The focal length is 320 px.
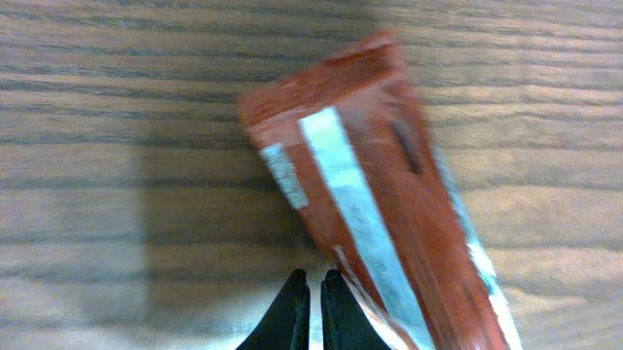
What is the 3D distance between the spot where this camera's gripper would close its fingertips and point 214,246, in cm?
3.2

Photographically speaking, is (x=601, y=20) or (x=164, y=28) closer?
(x=164, y=28)

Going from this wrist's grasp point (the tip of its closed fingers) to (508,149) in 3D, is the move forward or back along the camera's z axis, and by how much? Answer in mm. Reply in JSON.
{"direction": "forward", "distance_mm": 23}

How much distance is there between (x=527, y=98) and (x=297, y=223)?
0.10m

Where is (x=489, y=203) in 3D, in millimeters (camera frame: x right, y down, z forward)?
(65, 11, 118)

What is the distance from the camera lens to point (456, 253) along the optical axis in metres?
0.09

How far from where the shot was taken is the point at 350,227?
8.6 centimetres

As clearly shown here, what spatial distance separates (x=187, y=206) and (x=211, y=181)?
0.41 inches

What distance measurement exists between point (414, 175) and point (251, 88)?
2.12 inches

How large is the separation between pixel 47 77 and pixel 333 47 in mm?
81

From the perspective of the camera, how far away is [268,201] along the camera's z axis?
0.325ft

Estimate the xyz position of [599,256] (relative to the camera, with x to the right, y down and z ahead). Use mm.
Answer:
(120, 34, 132)

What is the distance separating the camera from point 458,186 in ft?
0.37

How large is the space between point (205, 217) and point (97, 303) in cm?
3.9

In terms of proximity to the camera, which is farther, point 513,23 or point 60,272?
point 513,23

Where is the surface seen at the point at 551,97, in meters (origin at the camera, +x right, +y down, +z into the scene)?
(0.092, -0.030, 0.121)

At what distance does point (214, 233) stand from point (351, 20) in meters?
0.08

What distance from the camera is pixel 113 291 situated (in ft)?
0.30

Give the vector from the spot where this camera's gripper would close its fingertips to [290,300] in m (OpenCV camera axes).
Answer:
(-0.004, -0.005, -0.023)

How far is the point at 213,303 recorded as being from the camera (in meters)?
0.10

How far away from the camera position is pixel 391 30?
0.10 meters

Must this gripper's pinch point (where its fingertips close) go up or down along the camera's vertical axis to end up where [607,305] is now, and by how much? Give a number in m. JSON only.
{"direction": "down", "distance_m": 0.022}

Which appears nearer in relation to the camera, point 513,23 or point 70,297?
point 70,297

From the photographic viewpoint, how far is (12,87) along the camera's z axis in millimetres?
82

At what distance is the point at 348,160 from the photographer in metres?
0.08
